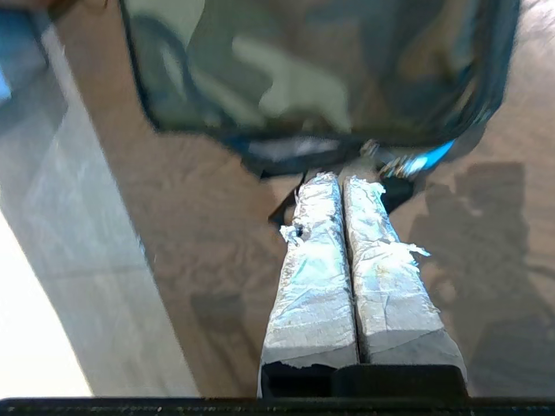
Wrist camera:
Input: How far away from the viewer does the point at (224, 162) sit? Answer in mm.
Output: Its depth is about 566 millimetres.
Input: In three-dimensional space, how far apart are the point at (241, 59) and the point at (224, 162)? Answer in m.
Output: Estimated: 0.282 metres.
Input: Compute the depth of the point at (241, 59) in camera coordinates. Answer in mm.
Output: The camera is 292 millimetres from the point at (241, 59).
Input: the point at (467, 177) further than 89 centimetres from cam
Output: No
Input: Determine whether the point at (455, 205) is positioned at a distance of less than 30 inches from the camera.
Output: Yes
